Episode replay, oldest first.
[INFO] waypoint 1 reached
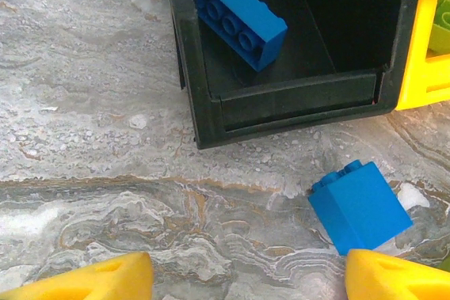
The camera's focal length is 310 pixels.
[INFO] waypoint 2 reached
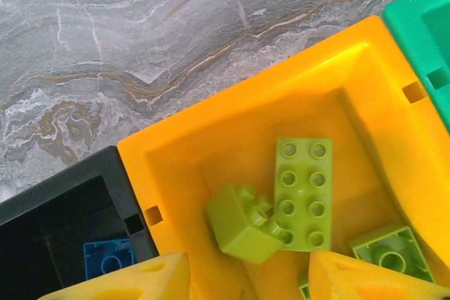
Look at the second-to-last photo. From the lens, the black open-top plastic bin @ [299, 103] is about 16.8 centimetres away.
